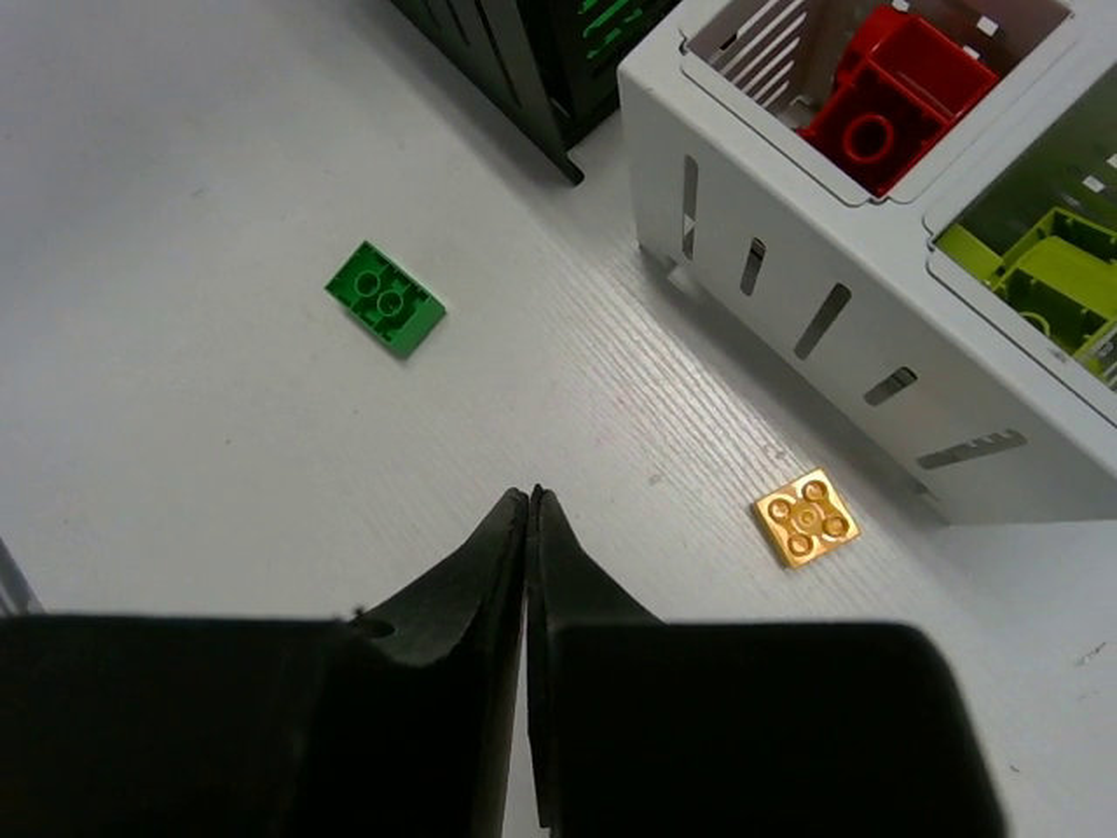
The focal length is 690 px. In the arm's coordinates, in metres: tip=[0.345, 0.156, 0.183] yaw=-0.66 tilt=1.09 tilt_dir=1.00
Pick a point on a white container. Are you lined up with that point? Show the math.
White container: pixel (831, 269)
Spot straight below the gripper: (604, 537)
Offset right in the image ≈ 0.078 m
Offset up in the image ≈ 0.072 m
Image right, in the arm's axes = (cos(yaw), sin(yaw)) = (cos(-0.66), sin(-0.66)) = (0.790, -0.613)
Image up, in the arm's axes = (-sin(yaw), cos(yaw)) = (0.613, 0.790)
Move = offset right × image right + offset up × image up = 0.078 × (0.790, -0.613) + 0.072 × (0.613, 0.790) = (0.106, 0.009) m
Goal = tip + move = (0.345, 0.156) + (0.106, 0.009) = (0.451, 0.165) m
Distance to move = √(0.106² + 0.009²) = 0.106 m
Lined up (within 0.02 m)? 0.106 ≥ 0.02, so no
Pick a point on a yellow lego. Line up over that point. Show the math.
Yellow lego: pixel (805, 515)
Spot straight below the gripper: (604, 537)
Offset right in the image ≈ 0.085 m
Offset up in the image ≈ 0.008 m
Image right, in the arm's axes = (cos(yaw), sin(yaw)) = (cos(-0.66), sin(-0.66)) = (0.790, -0.613)
Image up, in the arm's axes = (-sin(yaw), cos(yaw)) = (0.613, 0.790)
Move = offset right × image right + offset up × image up = 0.085 × (0.790, -0.613) + 0.008 × (0.613, 0.790) = (0.072, -0.046) m
Goal = tip + move = (0.345, 0.156) + (0.072, -0.046) = (0.417, 0.110) m
Distance to move = √(0.072² + (-0.046)²) = 0.085 m
Lined up before the move (within 0.02 m)? 0.085 ≥ 0.02, so no
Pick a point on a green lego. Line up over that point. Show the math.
Green lego: pixel (397, 309)
Spot straight below the gripper: (604, 537)
Offset right in the image ≈ -0.101 m
Offset up in the image ≈ 0.110 m
Image right, in the arm's axes = (cos(yaw), sin(yaw)) = (cos(-0.66), sin(-0.66)) = (0.790, -0.613)
Image up, in the arm's axes = (-sin(yaw), cos(yaw)) = (0.613, 0.790)
Move = offset right × image right + offset up × image up = -0.101 × (0.790, -0.613) + 0.110 × (0.613, 0.790) = (-0.012, 0.149) m
Goal = tip + move = (0.345, 0.156) + (-0.012, 0.149) = (0.333, 0.305) m
Distance to move = √((-0.012)² + 0.149²) = 0.149 m
Lined up before the move (within 0.02 m)? 0.149 ≥ 0.02, so no
